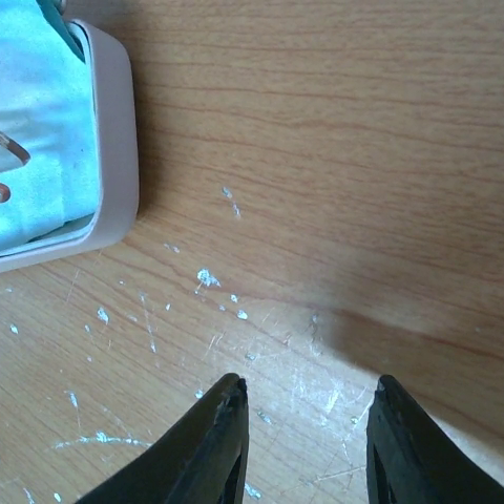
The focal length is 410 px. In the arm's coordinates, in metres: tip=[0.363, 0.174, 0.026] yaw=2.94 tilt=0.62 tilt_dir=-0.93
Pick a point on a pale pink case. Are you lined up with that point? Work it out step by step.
Pale pink case: pixel (106, 55)
Where the gripper would land, going straight down: (337, 368)
Gap right in the picture: about -0.066 m
Gap up in the picture: about 0.089 m
Picture right, in the arm's axes = (cos(yaw), sin(yaw)) = (cos(2.94), sin(2.94)) = (-0.980, 0.200)
Picture up, in the arm's axes = (-sin(yaw), cos(yaw)) = (-0.200, -0.980)
Move = gap right * picture right + gap up * picture up = -0.066 * (-0.980, 0.200) + 0.089 * (-0.200, -0.980) = (0.047, -0.100) m
Target = tip + move = (0.363, 0.174) + (0.047, -0.100) = (0.410, 0.074) m
Distance to move = sqrt(0.047^2 + (-0.100)^2) = 0.110 m
Lined up (within 0.02 m)? 0.110 >= 0.02, so no
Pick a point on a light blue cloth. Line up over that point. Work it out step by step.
Light blue cloth: pixel (28, 86)
Where the gripper would land, going straight down: (337, 368)
Gap right in the picture: about -0.100 m
Gap up in the picture: about 0.084 m
Picture right, in the arm's axes = (cos(yaw), sin(yaw)) = (cos(2.94), sin(2.94)) = (-0.980, 0.200)
Picture up, in the arm's axes = (-sin(yaw), cos(yaw)) = (-0.200, -0.980)
Move = gap right * picture right + gap up * picture up = -0.100 * (-0.980, 0.200) + 0.084 * (-0.200, -0.980) = (0.081, -0.102) m
Target = tip + move = (0.363, 0.174) + (0.081, -0.102) = (0.444, 0.072) m
Distance to move = sqrt(0.081^2 + (-0.102)^2) = 0.130 m
Lined up to begin with (within 0.02 m)? 0.130 >= 0.02, so no
